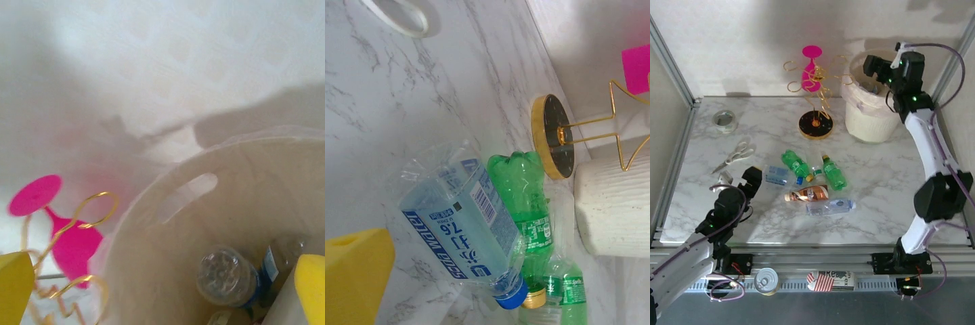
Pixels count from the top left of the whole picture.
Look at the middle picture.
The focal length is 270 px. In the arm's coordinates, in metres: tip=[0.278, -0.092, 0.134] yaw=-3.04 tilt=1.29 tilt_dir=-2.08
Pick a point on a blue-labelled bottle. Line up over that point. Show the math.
Blue-labelled bottle: at (459, 227)
Where the gripper would land: (329, 249)
Gap right in the image ≈ 0.050 m
Gap up in the image ≈ 0.017 m
Image right, in the arm's axes = (cos(yaw), sin(yaw)) = (cos(-3.04), sin(-3.04)) = (-0.995, -0.101)
Image up, in the arm's axes = (-sin(yaw), cos(yaw)) = (0.101, -0.995)
Move = gap right × image right + gap up × image up = 0.050 × (-0.995, -0.101) + 0.017 × (0.101, -0.995) = (-0.048, -0.022) m
Target = tip + move = (0.278, -0.092) + (-0.048, -0.022) = (0.230, -0.114) m
Length of the move = √((-0.048)² + (-0.022)²) = 0.053 m
Lined up before moving (within 0.02 m)? 0.053 ≥ 0.02, so no
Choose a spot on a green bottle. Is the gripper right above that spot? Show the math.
Green bottle: at (527, 203)
Where the gripper would land: (329, 249)
Gap right in the image ≈ 0.144 m
Gap up in the image ≈ 0.054 m
Image right, in the arm's axes = (cos(yaw), sin(yaw)) = (cos(-3.04), sin(-3.04)) = (-0.995, -0.101)
Image up, in the arm's axes = (-sin(yaw), cos(yaw)) = (0.101, -0.995)
Move = gap right × image right + gap up × image up = 0.144 × (-0.995, -0.101) + 0.054 × (0.101, -0.995) = (-0.138, -0.068) m
Target = tip + move = (0.278, -0.092) + (-0.138, -0.068) = (0.140, -0.160) m
Length of the move = √((-0.138)² + (-0.068)²) = 0.154 m
Lined up (within 0.02 m)? 0.154 ≥ 0.02, so no
